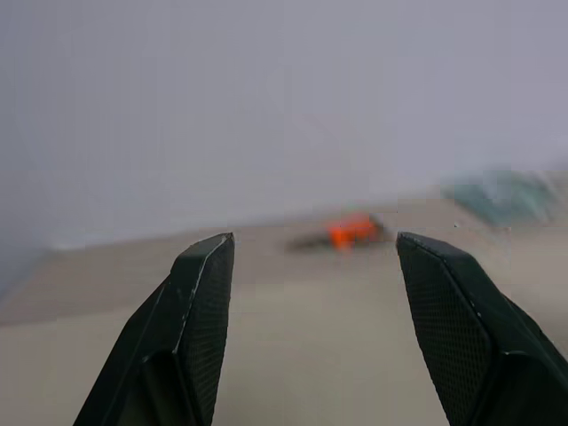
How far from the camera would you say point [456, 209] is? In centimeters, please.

It's 61.9 centimeters away.

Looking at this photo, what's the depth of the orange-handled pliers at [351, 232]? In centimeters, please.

The camera is 55.8 centimeters from the orange-handled pliers at [351, 232].

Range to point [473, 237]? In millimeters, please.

The camera is 527 millimeters from point [473, 237].

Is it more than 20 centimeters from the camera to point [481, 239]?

yes

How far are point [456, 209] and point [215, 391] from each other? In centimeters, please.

approx 63.3 centimeters

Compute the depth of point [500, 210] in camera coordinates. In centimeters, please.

Approximately 56.4 centimeters.

